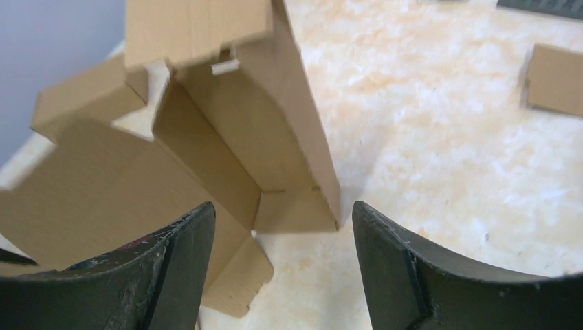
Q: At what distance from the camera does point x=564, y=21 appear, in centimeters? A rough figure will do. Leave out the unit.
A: 35
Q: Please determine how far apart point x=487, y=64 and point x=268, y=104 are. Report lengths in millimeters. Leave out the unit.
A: 301
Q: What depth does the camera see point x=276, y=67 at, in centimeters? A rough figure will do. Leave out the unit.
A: 17
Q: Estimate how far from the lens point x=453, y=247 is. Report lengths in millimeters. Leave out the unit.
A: 268
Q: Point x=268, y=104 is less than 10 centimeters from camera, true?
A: no
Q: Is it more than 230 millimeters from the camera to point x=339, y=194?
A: yes
